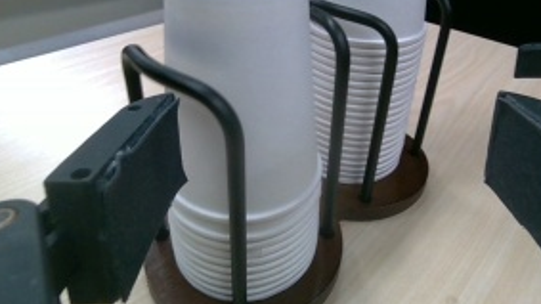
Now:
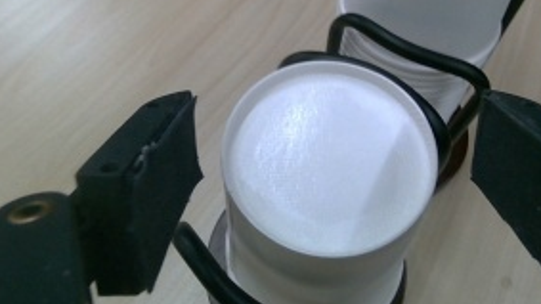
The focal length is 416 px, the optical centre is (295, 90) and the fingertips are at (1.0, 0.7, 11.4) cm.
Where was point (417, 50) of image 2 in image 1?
[347, 10]
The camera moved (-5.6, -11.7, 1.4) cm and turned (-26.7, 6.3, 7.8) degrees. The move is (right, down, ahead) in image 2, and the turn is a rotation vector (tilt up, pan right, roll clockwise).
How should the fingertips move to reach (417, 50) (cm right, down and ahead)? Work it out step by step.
In image 1: (347, 10)
Lens distortion: small
With the camera's turn undone = (347, 10) rotated by (26.7, -6.3, -7.8) degrees = (278, -233)
Disparity in y = -233 - 50 = -283 px
Pixels from centre = -233 - 90 = -323 px
Depth = (focal length · move down - pixels from centre · move ahead) / disparity = (416 · (-11.7) - (-323) · 1.4) / (-283) = (-4867.2 - (-452.2)) / (-283) = -4415 / (-283) = 15.6 cm
Right of the camera = (x - centre x) · depth / focal length = (417 - 295) · 15.6 / 416 = 4.6 cm
Down from the camera = (y - centre y) · depth / focal length = (50 - 90) · 15.6 / 416 = -1.5 cm
From the fingertips = (right, down, depth) - fingertips = (4.6, -1.5, 15.6) - (1.0, 0.7, 11.4) = (3.6, -2.2, 4.2) cm
Between the fingers? no
